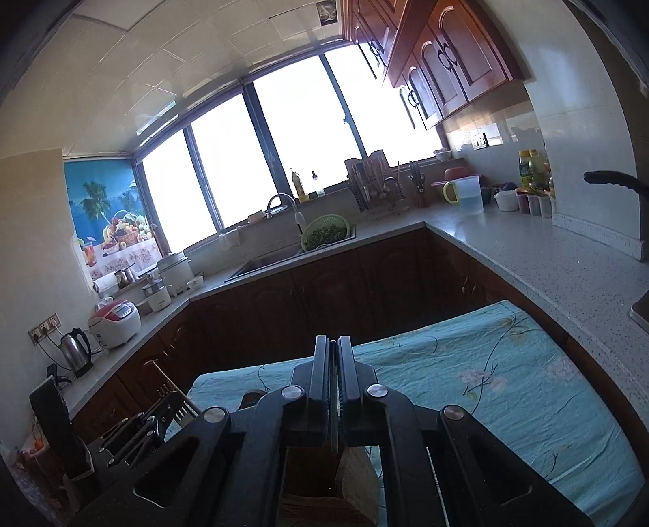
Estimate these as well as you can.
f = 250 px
Tell me how far into the scene pixel <159, 284> sits, measured from the camera. Answer in centimetres.

133.0 centimeters.

What is the distance between pixel <159, 284> and pixel <374, 110>, measured point to point in centimetres?

218.1 centimeters.

Tell me the distance from the viewpoint to pixel <131, 183>. Answer in centimetres.

166.0 centimeters.

Checking: how far is pixel <181, 349> from my camera right now in centimetres?

116.7 centimeters.

Relative to the camera, is pixel <429, 255> nearer than pixel <495, 318>? (yes/no)

No.

i need the depth for pixel <374, 110>
Answer in centimetres.

182.4 centimeters.

depth of pixel <324, 257>
Answer in centimetres.

117.6 centimeters.

